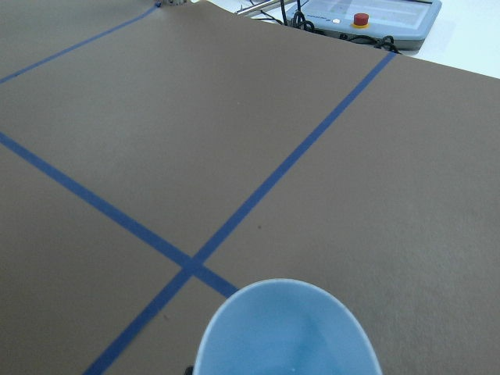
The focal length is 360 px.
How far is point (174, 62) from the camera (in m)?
0.486
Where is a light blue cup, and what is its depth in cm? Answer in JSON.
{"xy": [280, 326], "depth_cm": 17.5}
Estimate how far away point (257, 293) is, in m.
0.163
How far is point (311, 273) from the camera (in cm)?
25.6
